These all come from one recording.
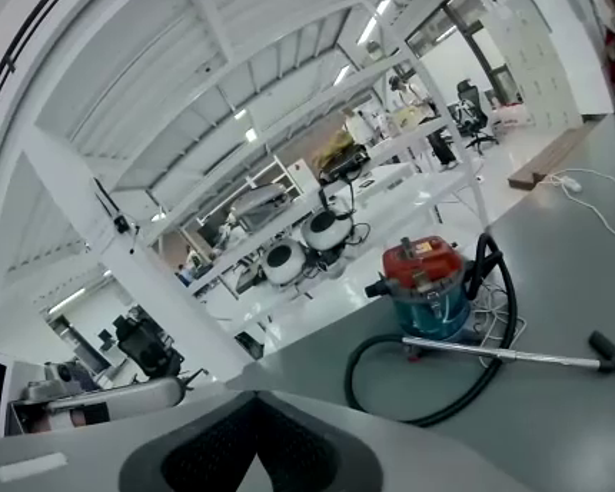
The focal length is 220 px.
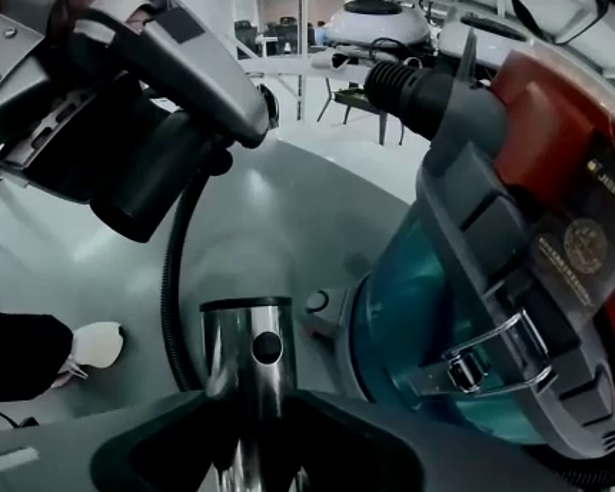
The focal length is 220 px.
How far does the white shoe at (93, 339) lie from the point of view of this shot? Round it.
About 1 ft.

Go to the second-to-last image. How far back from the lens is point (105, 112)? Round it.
Around 5 ft.

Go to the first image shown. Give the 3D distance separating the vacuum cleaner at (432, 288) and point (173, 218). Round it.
They're about 4 ft apart.

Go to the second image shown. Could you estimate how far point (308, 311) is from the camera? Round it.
Point (308, 311) sits about 1 ft away.

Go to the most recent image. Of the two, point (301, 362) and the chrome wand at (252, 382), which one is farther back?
Looks like point (301, 362).

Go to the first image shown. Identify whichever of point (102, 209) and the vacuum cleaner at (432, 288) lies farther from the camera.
I think point (102, 209).

